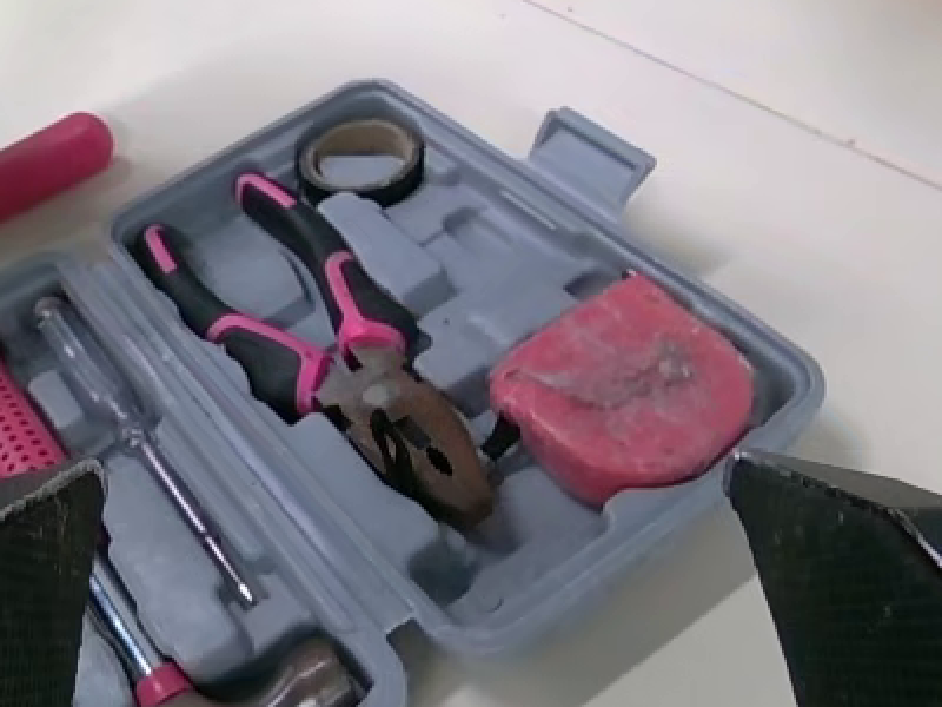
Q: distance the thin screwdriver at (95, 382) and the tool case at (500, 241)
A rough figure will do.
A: 13 cm.
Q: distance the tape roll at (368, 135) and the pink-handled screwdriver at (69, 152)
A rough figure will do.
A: 12 cm.
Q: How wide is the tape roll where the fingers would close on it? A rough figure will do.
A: 4 cm.
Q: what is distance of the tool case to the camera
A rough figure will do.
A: 29 cm.
